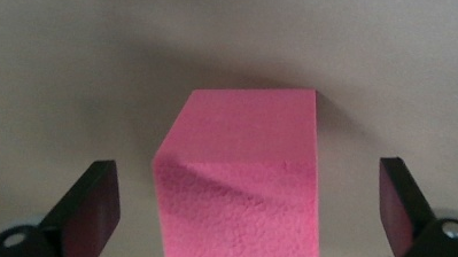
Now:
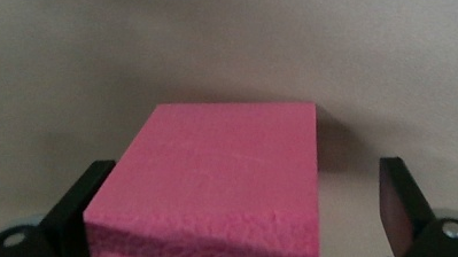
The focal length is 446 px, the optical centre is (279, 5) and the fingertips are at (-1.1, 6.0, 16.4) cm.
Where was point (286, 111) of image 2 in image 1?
[292, 96]
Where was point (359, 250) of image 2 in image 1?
[350, 207]
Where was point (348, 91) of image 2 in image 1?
[344, 76]
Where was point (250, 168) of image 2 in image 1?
[267, 135]
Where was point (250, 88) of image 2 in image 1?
[258, 68]
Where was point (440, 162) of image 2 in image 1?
[429, 143]
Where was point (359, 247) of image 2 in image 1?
[350, 204]
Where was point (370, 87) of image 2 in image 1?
[362, 74]
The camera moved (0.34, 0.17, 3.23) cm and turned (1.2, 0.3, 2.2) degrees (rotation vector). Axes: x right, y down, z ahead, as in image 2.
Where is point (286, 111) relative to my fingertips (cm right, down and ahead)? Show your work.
Match in image 1: (292, 96)
Lens distortion: small
Without the rotation = (292, 96) rotated by (-1.2, -0.3, -2.2) degrees = (293, 105)
Disparity in x = 293 - 286 = 7 px, too small to triangulate
Depth ≈ 15.3 cm
Right of the camera = (x - centre x) * depth / focal length = (286 - 279) * 15.3 / 446 = 0.2 cm
Down from the camera = (y - centre y) * depth / focal length = (111 - 5) * 15.3 / 446 = 3.6 cm
From the fingertips = (right, down, depth) - fingertips = (0.2, 3.6, 15.3) - (-1.1, 6.0, 16.4) = (1.3, -2.4, -1.1) cm
Between the fingers? no
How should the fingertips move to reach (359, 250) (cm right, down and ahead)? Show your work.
Match in image 1: (350, 207)
Lens distortion: small
Without the rotation = (350, 207) rotated by (-1.2, -0.3, -2.2) degrees = (356, 215)
Disparity in y = 215 - 250 = -35 px
Pixels from centre = 215 - 5 = 210 px
Depth = (focal length * move down - pixels from centre * move ahead) / disparity = (446 * 0.17 - 210 * 3.23) / (-35) = (75.82 - 678.3) / (-35) = -602.48 / (-35) = 17.2 cm
Right of the camera ≈ 3.1 cm
Down from the camera ≈ 9.6 cm
From the fingertips = (right, down, depth) - fingertips = (3.1, 9.6, 17.2) - (-1.1, 6.0, 16.4) = (4.2, 3.6, 0.8) cm
Between the fingers? no
